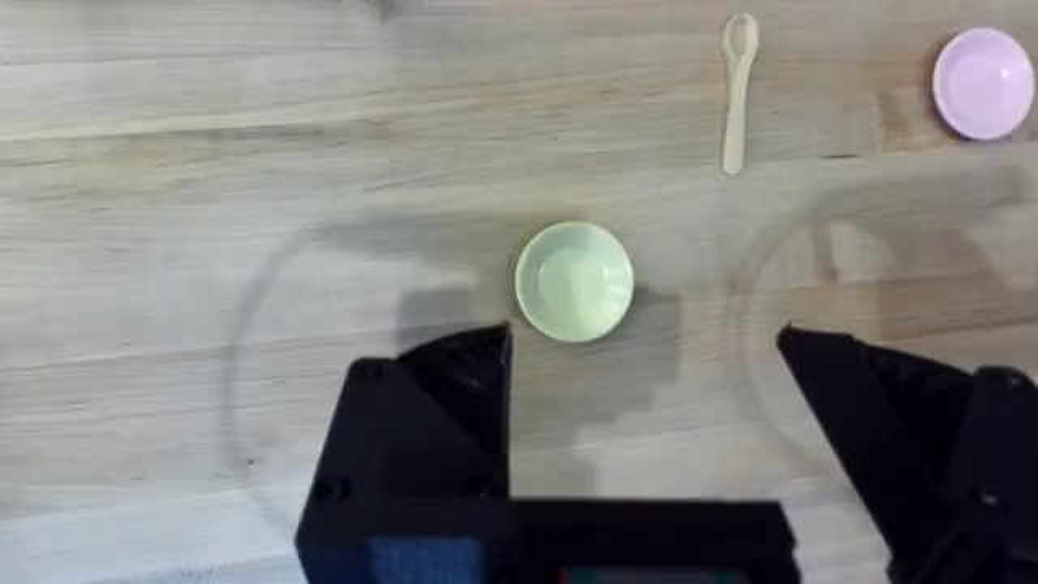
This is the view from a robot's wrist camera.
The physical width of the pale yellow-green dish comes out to 8.0 cm.
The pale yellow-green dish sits 39.8 cm from the camera.
